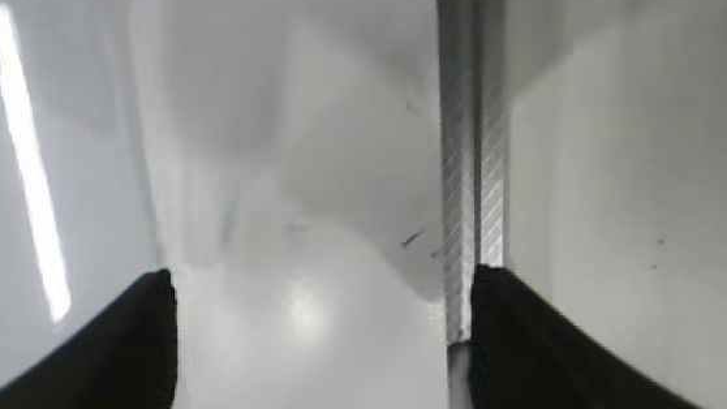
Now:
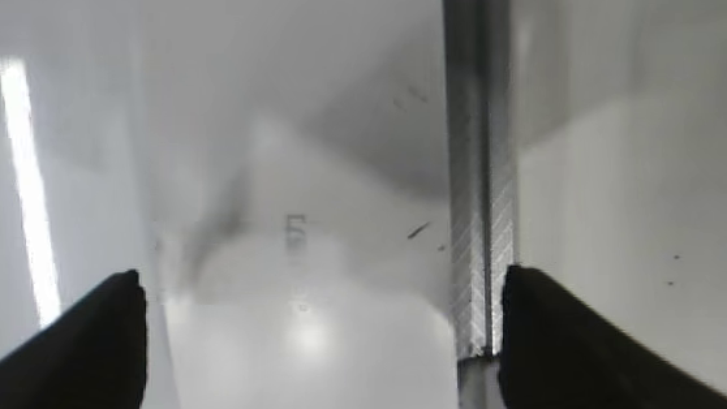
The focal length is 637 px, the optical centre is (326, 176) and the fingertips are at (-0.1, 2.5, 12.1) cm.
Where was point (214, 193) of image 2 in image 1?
[219, 188]
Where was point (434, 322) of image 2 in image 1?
[425, 311]
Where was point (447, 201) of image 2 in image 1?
[439, 211]
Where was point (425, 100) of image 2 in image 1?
[419, 112]
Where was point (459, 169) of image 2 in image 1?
[451, 169]
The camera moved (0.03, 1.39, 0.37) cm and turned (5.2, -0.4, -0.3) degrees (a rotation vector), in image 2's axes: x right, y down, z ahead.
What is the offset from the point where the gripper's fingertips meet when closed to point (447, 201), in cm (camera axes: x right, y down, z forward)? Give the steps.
Match in image 1: (439, 211)
Lens distortion: small
Without the rotation = (439, 211) rotated by (-5.2, 0.4, 0.3) degrees = (444, 270)
Shift in y = 270 − 201 = 69 px
Pixels from centre = 270 − 176 = 94 px
Depth = (focal length × move down − pixels from centre × move ahead) / shift = (637 × 1.39 − 94 × 0.37) / 69 = (885.43 − 34.78) / 69 = 850.65 / 69 = 12.3 cm
Right of the camera = (x − centre x) × depth / focal length = (447 − 326) × 12.3 / 637 = 2.3 cm
Down from the camera = (y − centre y) × depth / focal length = (201 − 176) × 12.3 / 637 = 0.5 cm
From the fingertips = (right, down, depth) − fingertips = (2.3, 0.5, 12.3) − (-0.1, 2.5, 12.1) = (2.4, -2.0, 0.2) cm
Between the fingers? no
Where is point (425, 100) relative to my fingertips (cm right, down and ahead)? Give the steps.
Match in image 1: (419, 112)
Lens distortion: small
Without the rotation = (419, 112) rotated by (-5.2, 0.4, 0.3) degrees = (423, 170)
Shift in y = 170 − 100 = 70 px
Pixels from centre = 170 − 176 = -6 px
Depth = (focal length × move down − pixels from centre × move ahead) / shift = (637 × 1.39 − (-6) × 0.37) / 70 = (885.43 − (-2.22)) / 70 = 887.65 / 70 = 12.7 cm
Right of the camera = (x − centre x) × depth / focal length = (425 − 326) × 12.7 / 637 = 2.0 cm
Down from the camera = (y − centre y) × depth / focal length = (100 − 176) × 12.7 / 637 = -1.5 cm
From the fingertips = (right, down, depth) − fingertips = (2.0, -1.5, 12.7) − (-0.1, 2.5, 12.1) = (2.1, -4.0, 0.6) cm
Between the fingers? no
